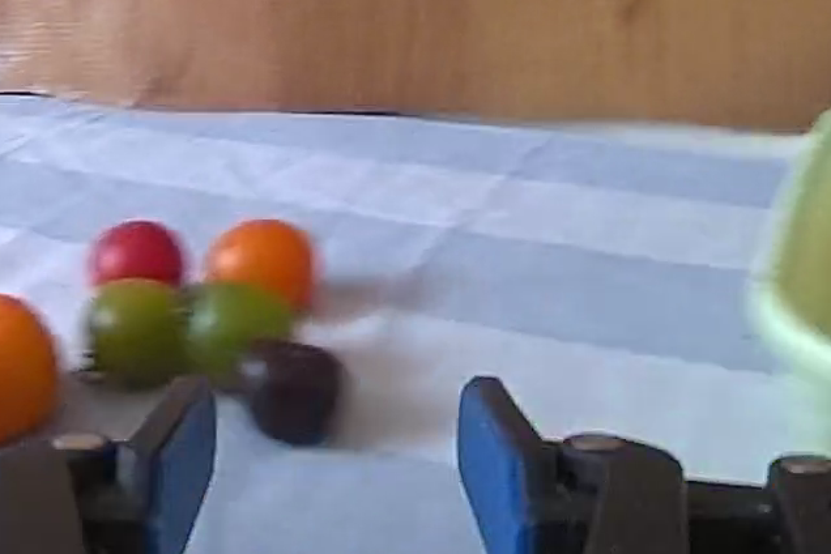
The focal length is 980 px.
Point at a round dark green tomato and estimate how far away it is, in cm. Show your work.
Position in the image: (132, 319)
Edge pixels: (133, 278), (137, 387)
Size in pixels = sqrt((137 - 133)^2 + (387 - 278)^2) = 109 px
Real size ≈ 2.9 cm
Distance = focal length * real size / size in pixels = 980 * 2.9 / 109 = 26.1 cm
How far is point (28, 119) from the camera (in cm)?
48.6
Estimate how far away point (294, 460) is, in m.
0.220
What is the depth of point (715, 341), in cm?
25.2
